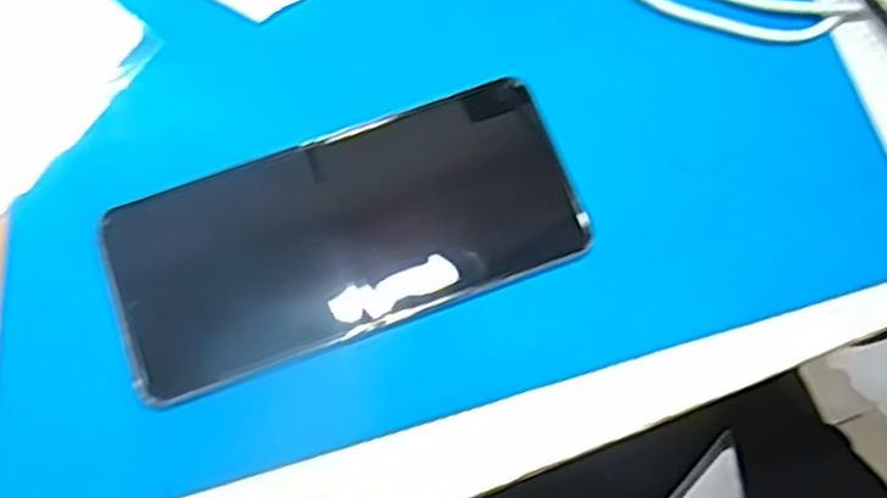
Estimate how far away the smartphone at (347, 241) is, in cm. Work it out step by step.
Edge pixels: (119, 314), (560, 160)
True size parallel to the image plane ~ 16.5 cm
Apparent size = sqrt((560 - 119)**2 + (314 - 160)**2) = 467 px
Focal length ~ 880 px
Depth = focal length * true size / apparent size = 880 * 16.5 / 467 = 31.1 cm
